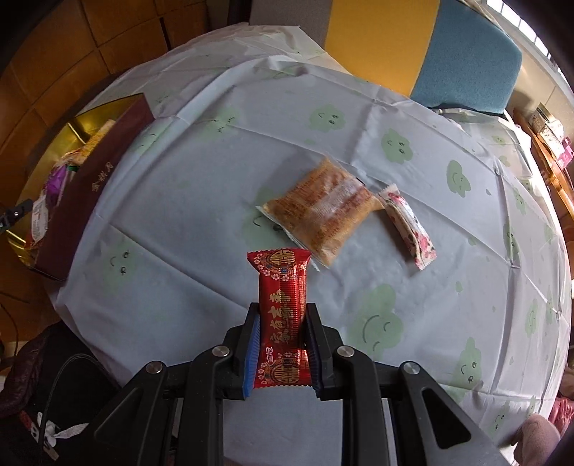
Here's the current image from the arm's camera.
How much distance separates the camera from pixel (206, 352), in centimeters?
7.5 cm

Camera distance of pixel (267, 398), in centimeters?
13.5 cm

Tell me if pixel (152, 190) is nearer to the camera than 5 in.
no

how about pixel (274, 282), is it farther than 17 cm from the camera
no

